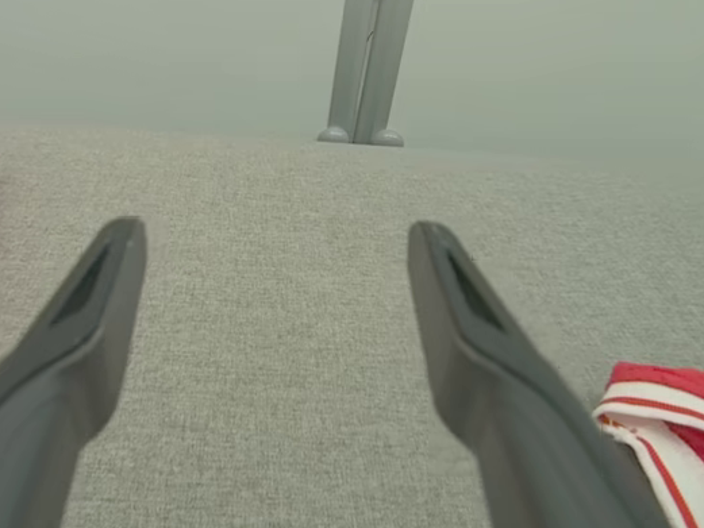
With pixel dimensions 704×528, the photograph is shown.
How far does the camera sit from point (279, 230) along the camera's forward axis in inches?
13.39

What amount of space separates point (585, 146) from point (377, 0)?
1.072 ft

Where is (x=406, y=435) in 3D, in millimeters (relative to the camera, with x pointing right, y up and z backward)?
(18, -61, -247)

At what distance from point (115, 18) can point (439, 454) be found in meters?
0.605

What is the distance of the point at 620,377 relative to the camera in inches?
10.37

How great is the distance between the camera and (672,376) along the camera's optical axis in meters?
0.259

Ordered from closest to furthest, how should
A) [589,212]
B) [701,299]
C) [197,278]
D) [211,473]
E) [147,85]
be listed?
[211,473] < [197,278] < [701,299] < [589,212] < [147,85]

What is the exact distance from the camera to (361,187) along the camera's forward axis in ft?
1.295

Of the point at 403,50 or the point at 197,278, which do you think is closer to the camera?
the point at 197,278

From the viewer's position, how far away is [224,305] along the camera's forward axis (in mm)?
285

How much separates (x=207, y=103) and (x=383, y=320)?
1.721ft

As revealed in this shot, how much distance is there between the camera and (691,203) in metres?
0.448

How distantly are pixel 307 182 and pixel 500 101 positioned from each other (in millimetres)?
482

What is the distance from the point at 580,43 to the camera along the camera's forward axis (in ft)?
2.546

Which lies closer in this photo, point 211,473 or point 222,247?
point 211,473

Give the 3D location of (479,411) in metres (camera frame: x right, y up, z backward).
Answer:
(0.015, -0.017, -0.084)

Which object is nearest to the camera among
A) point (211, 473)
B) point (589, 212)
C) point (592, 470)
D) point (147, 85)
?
point (592, 470)

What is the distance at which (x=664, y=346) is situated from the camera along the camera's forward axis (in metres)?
0.312

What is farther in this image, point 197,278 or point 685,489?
point 197,278

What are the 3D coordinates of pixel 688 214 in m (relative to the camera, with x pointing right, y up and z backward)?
(0.205, 0.032, -0.435)

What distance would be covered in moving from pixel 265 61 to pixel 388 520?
1.974ft

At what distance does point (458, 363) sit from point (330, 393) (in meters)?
0.176

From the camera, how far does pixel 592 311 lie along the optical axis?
0.325m
